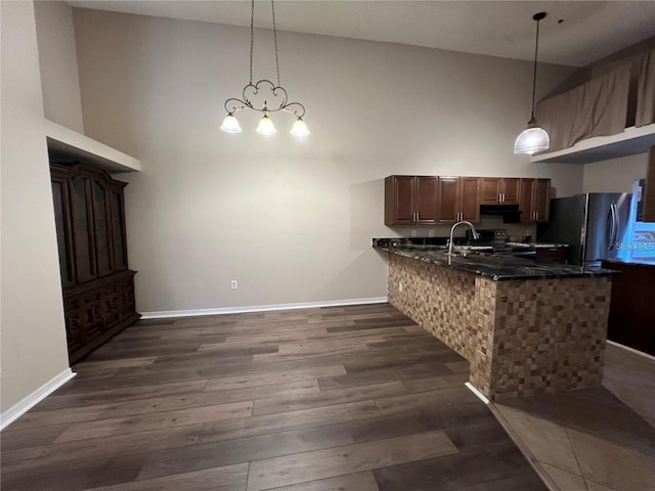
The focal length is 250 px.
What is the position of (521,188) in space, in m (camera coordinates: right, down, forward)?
(3.18, -0.93, 4.17)

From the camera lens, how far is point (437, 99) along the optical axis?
413 cm

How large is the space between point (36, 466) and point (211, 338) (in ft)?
5.25

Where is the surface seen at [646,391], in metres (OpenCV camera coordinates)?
(2.51, 1.15, 2.00)

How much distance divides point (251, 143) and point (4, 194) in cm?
248

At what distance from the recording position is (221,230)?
12.2ft

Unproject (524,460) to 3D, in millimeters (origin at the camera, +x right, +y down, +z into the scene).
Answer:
(1099, 1201, 1418)

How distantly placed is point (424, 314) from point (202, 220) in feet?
10.7

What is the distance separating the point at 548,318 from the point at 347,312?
234 cm

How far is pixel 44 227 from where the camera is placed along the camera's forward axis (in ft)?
6.81

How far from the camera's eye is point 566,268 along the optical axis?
2.04m

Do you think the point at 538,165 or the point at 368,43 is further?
the point at 538,165

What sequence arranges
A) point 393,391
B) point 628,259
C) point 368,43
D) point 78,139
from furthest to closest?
point 368,43 > point 628,259 > point 78,139 > point 393,391

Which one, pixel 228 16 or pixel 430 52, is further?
pixel 430 52

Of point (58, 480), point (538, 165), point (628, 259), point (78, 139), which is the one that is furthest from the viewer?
point (538, 165)

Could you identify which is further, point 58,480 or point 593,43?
point 593,43

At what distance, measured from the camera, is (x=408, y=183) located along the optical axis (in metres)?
3.85

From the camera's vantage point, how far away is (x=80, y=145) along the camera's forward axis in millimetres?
2436

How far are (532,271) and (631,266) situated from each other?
1.86 m

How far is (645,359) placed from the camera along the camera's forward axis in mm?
2475

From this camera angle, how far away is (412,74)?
4020 millimetres

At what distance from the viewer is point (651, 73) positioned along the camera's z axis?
9.79ft

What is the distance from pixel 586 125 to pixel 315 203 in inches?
160
